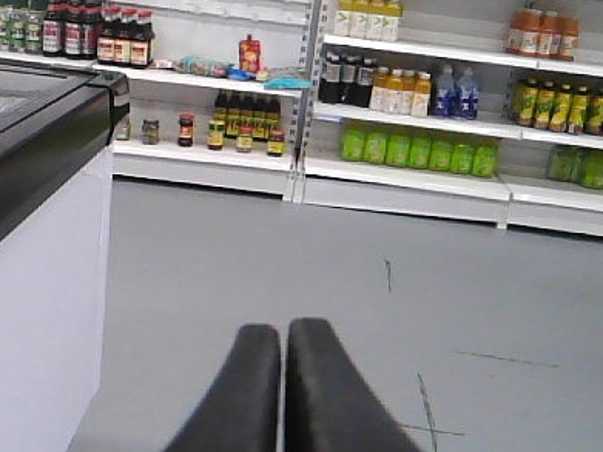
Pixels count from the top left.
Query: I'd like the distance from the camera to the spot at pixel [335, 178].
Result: 3.22 metres
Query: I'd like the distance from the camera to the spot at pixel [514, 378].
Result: 2.08 metres
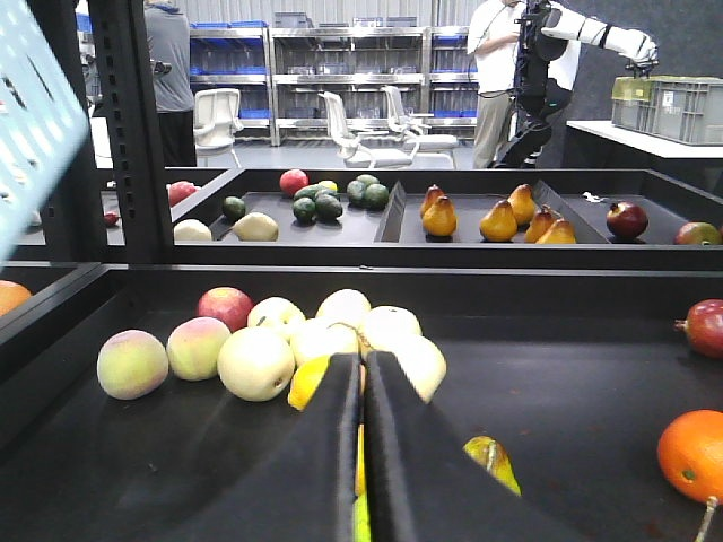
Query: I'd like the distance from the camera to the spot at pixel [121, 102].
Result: 0.81 metres
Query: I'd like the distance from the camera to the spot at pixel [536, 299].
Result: 0.84 metres
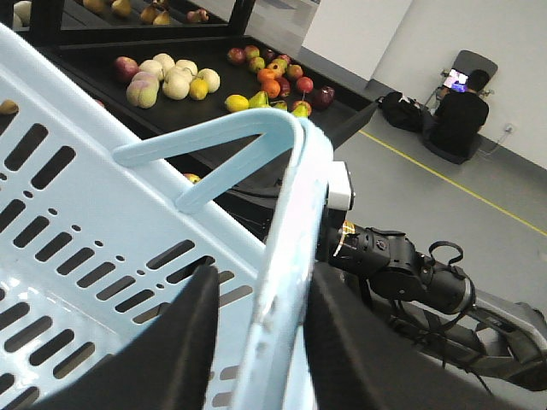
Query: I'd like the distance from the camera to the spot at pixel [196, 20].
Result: 2.02 metres
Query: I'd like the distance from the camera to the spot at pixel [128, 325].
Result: 0.31 metres
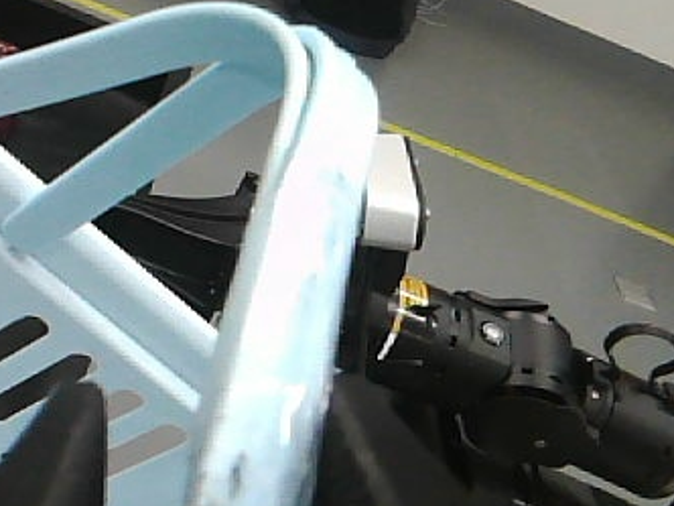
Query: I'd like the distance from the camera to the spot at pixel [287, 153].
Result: 0.13 metres
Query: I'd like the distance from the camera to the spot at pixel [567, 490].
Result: 0.57 metres
